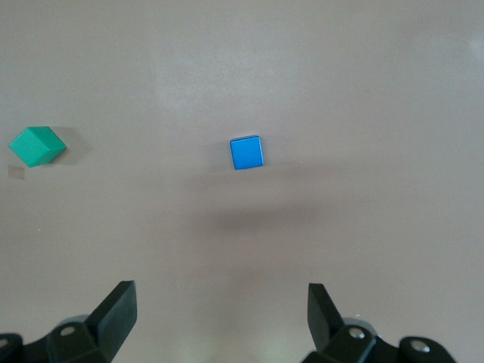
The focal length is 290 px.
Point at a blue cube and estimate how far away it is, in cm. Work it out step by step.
Position in the image: (246, 147)
Opposite edges: (244, 137), (249, 167)
Size in the image = sqrt((249 - 244)^2 + (167 - 137)^2) = 30 px
Physical size: about 5.2 cm
Depth = focal length * physical size / size in the image = 290 * 5.2 / 30 = 50.3 cm
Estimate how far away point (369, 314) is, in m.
0.615
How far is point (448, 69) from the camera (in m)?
0.505
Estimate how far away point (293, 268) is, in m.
0.589
